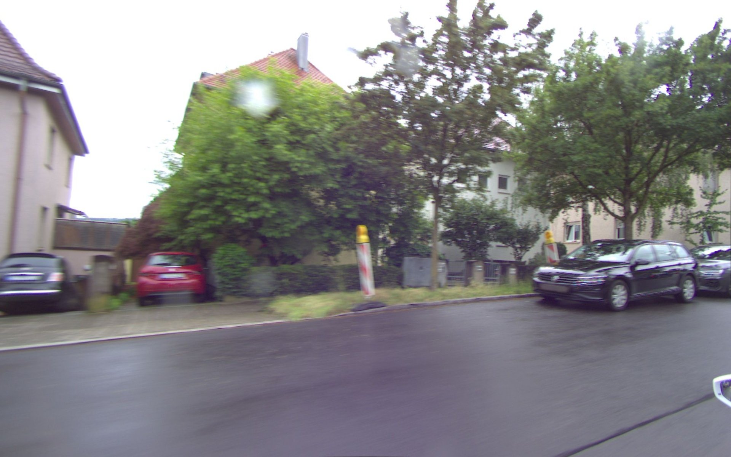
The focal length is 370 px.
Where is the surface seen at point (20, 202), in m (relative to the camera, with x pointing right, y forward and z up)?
(-11.27, 12.15, 0.89)

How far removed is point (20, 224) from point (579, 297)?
16353mm

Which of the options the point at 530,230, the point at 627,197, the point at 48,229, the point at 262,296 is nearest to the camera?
the point at 262,296

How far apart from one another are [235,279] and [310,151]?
13.2ft

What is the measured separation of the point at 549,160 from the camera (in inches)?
504

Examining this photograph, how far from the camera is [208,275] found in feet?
41.9

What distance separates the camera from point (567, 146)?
1426 centimetres

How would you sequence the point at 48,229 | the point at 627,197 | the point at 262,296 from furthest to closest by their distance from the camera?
the point at 48,229, the point at 627,197, the point at 262,296

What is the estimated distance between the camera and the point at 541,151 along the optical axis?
41.5 ft

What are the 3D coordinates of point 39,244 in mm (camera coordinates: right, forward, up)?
(-12688, 14453, -491)

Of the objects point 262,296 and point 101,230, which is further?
point 101,230

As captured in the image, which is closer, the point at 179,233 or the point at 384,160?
the point at 384,160

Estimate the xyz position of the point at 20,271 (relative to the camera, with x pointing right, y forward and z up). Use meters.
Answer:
(-7.97, 8.59, -0.88)

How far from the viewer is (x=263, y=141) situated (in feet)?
36.9

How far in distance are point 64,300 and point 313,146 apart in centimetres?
727

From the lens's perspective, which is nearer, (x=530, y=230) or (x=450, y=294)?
(x=450, y=294)

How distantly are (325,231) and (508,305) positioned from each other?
5.85 metres

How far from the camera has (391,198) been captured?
503 inches

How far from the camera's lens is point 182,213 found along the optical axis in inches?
463

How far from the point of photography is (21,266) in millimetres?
8623

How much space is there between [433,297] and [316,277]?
4.27 m

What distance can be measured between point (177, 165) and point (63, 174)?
12.0m

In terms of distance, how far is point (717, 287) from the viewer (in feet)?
33.1
